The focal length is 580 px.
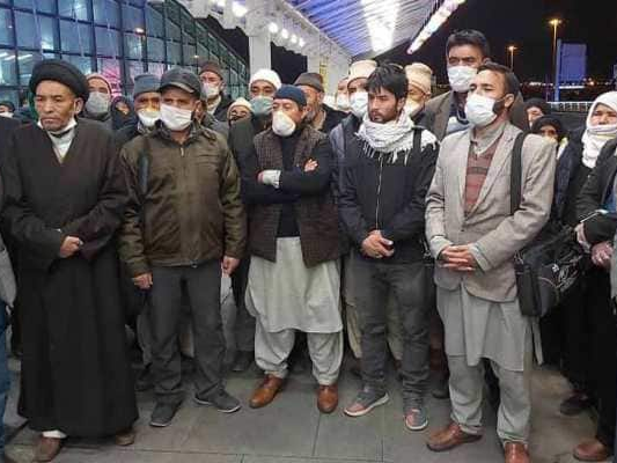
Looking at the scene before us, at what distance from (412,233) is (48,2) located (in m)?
12.5

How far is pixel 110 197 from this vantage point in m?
3.00

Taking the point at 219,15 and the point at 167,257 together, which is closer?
the point at 167,257

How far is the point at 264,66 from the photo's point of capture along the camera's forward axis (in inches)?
404

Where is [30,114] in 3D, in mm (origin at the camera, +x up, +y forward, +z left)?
(905, 4509, 2138)

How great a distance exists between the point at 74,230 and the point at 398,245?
1652 mm

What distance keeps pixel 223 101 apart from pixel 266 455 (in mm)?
3271

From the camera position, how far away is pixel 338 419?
336 centimetres

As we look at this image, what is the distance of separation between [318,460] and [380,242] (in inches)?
45.6

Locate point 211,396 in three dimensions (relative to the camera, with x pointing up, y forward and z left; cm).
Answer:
(-99, 351, 59)

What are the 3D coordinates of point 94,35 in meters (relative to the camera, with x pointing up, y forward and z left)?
(4.86, 14.50, 5.31)

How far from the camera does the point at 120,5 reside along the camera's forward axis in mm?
16056

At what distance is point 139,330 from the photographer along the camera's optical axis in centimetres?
393

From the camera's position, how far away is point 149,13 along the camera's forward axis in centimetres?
1770

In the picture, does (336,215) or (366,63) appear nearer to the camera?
(336,215)

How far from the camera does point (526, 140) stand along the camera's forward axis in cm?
275

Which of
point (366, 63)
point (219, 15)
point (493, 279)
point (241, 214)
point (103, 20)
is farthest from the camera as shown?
point (103, 20)

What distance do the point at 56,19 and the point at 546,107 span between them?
11.3 meters

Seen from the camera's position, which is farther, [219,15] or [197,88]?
[219,15]

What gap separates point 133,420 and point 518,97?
2675 millimetres

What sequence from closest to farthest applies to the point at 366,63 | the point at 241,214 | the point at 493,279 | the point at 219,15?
the point at 493,279
the point at 241,214
the point at 366,63
the point at 219,15

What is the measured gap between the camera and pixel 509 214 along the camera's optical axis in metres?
2.76

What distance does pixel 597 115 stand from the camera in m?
3.33
